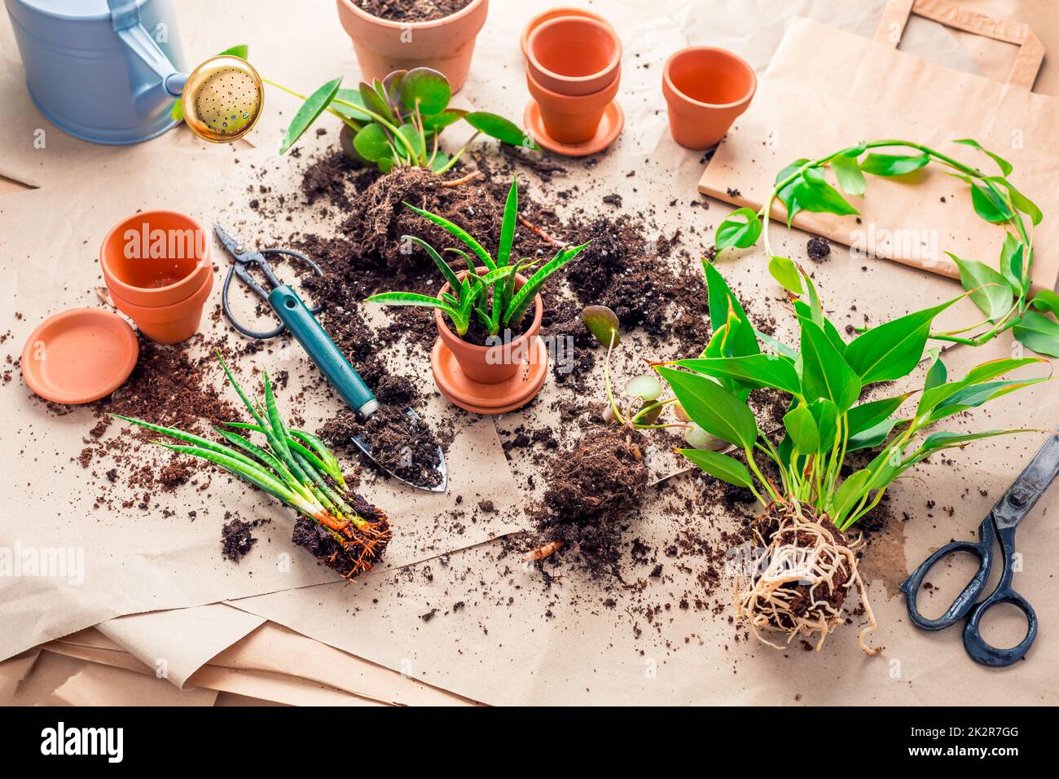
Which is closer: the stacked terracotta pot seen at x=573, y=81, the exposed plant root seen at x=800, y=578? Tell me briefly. The exposed plant root, by the look of it.
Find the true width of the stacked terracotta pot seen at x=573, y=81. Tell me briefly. The stacked terracotta pot seen at x=573, y=81: about 0.081 m.
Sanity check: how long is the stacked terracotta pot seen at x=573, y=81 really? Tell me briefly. 0.125 m end to end.
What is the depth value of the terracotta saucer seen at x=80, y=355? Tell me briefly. 1.050 m or so.
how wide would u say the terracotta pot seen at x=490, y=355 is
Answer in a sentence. I'd say 0.066 m.
